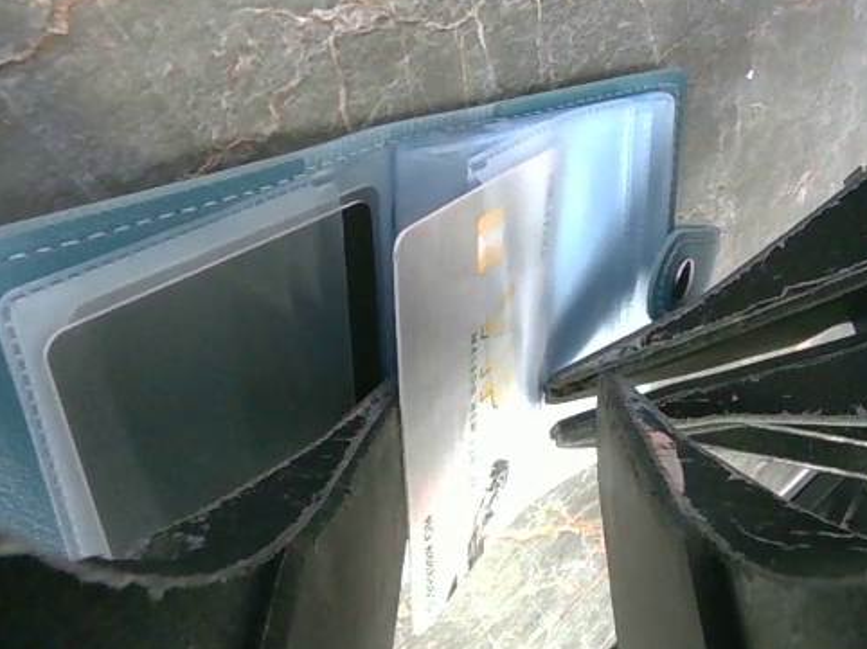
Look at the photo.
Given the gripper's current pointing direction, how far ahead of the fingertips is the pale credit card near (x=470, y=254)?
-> 14 millimeters
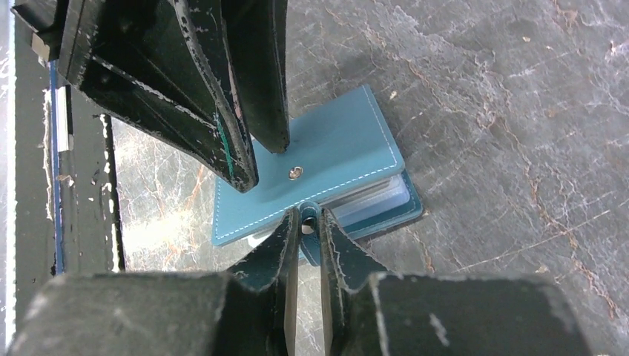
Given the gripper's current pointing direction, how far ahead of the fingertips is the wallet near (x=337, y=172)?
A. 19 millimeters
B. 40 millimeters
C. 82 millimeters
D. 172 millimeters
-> A
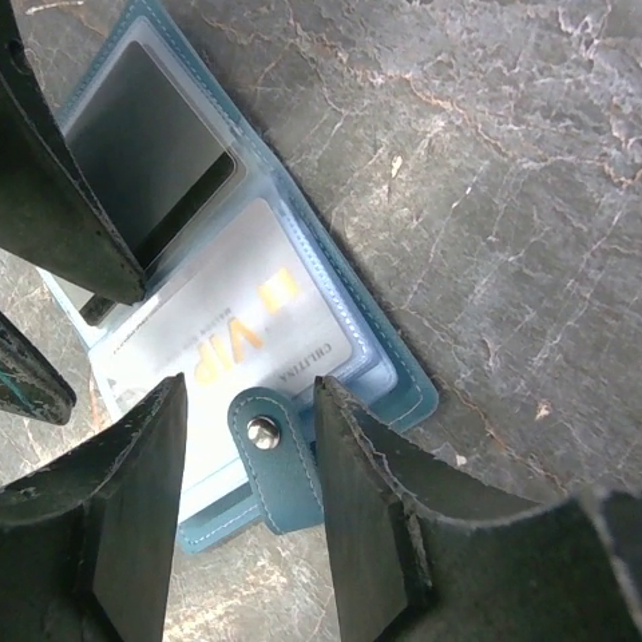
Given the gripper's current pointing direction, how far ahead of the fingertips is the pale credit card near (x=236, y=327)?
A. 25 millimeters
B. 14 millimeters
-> A
